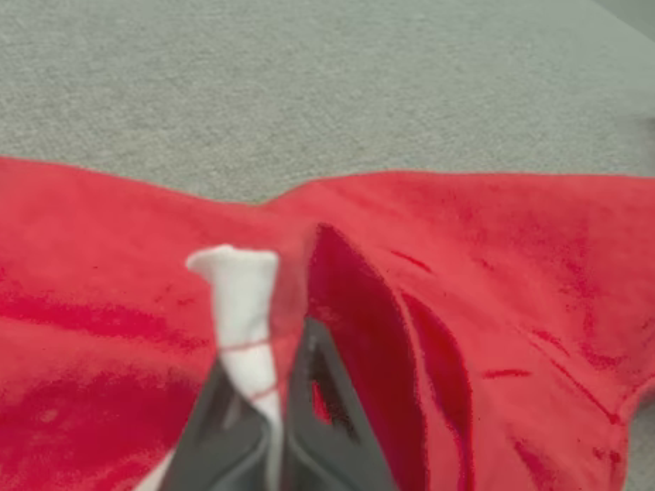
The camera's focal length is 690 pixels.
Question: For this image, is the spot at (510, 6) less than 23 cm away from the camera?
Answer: Nope

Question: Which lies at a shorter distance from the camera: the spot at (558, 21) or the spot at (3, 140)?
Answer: The spot at (3, 140)

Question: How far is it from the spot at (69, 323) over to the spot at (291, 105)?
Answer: 16.4 cm

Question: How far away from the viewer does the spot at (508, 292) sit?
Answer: 16.4 cm

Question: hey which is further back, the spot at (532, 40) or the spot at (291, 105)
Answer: The spot at (532, 40)

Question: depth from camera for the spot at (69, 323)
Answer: 11.4 cm

